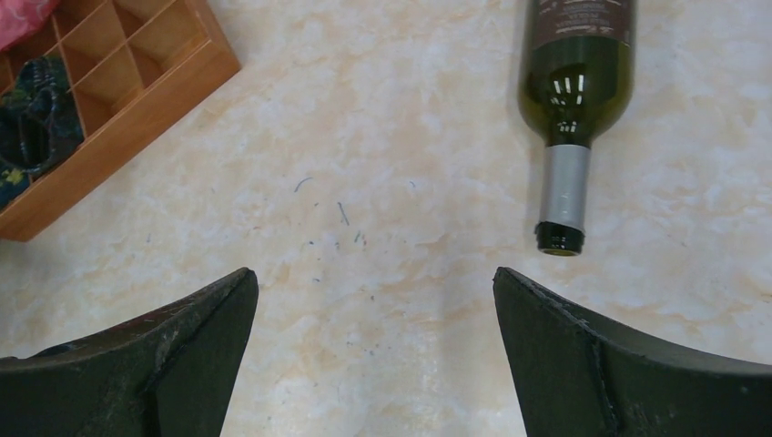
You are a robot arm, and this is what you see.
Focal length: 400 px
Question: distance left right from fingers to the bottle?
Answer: Right by 12.4 cm

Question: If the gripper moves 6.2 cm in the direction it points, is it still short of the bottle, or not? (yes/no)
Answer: Yes

